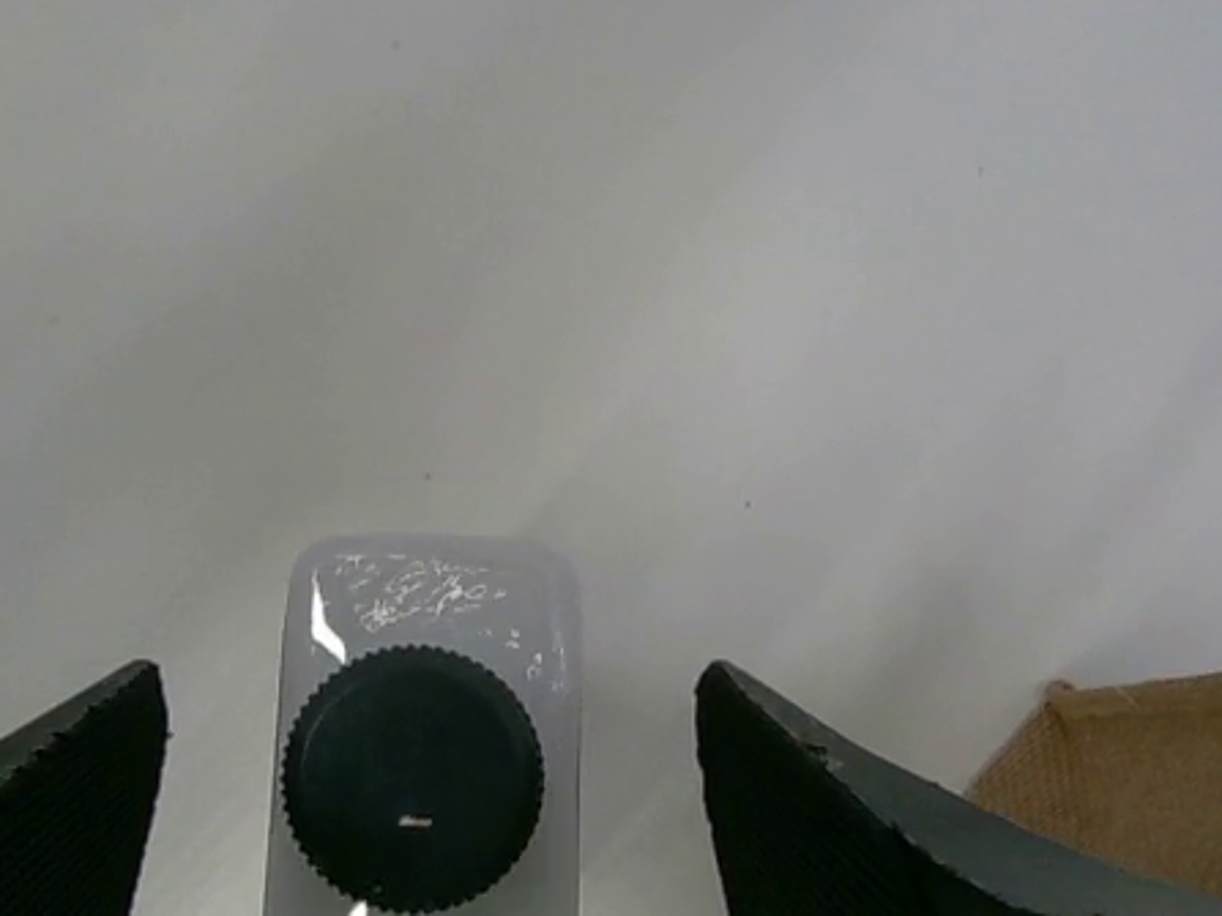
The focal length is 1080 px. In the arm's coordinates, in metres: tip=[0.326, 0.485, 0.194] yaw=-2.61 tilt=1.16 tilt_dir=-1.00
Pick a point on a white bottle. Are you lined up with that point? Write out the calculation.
White bottle: pixel (414, 829)
Where the gripper would land if lowered straight down: (426, 682)
Error right in the image ≈ 0.000 m
Error up in the image ≈ -0.020 m
Image right, in the arm's axes = (cos(yaw), sin(yaw)) = (cos(-2.61), sin(-2.61)) = (-0.862, -0.507)
Image up, in the arm's axes = (-sin(yaw), cos(yaw)) = (0.507, -0.862)
Move = error right · image right + error up · image up = 0.000 · (-0.862, -0.507) + (-0.020) · (0.507, -0.862) = (-0.010, 0.017) m
New position = tip + move = (0.326, 0.485) + (-0.010, 0.017) = (0.316, 0.502) m
Distance to move = √((-0.010)² + 0.017²) = 0.01972 m
Lined up (within 0.02 m)? 0.01972 < 0.02, so yes
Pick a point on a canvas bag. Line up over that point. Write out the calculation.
Canvas bag: pixel (1182, 775)
Where the gripper would land if lowered straight down: (426, 682)
Error right in the image ≈ 0.154 m
Error up in the image ≈ -0.006 m
Image right, in the arm's axes = (cos(yaw), sin(yaw)) = (cos(-2.61), sin(-2.61)) = (-0.862, -0.507)
Image up, in the arm's axes = (-sin(yaw), cos(yaw)) = (0.507, -0.862)
Move = error right · image right + error up · image up = 0.154 · (-0.862, -0.507) + (-0.006) · (0.507, -0.862) = (-0.136, -0.073) m
New position = tip + move = (0.326, 0.485) + (-0.136, -0.073) = (0.190, 0.412) m
Distance to move = √((-0.136)² + (-0.073)²) = 0.154 m
Lined up before moving (within 0.02 m)? 0.154 ≥ 0.02, so no
